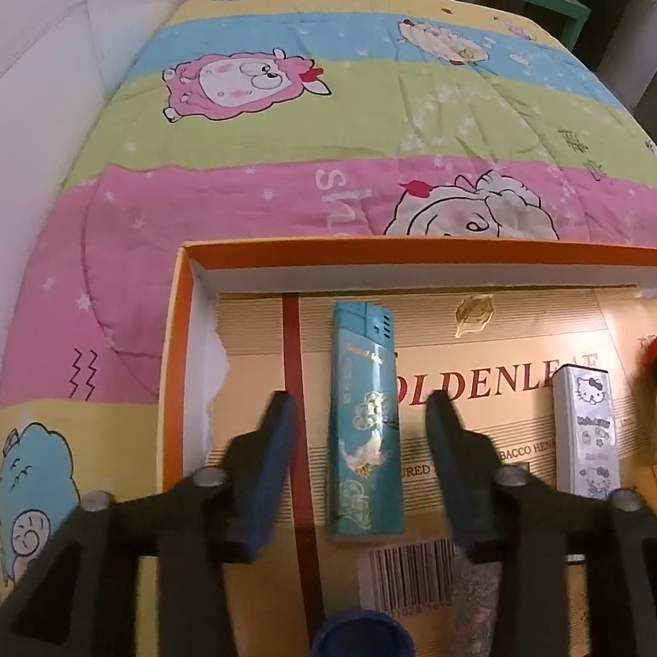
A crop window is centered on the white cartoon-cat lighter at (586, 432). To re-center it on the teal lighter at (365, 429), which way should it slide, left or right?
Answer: left
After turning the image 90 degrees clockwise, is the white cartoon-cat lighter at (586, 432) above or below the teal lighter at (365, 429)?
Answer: below
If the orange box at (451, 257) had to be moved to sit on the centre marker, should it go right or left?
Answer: left
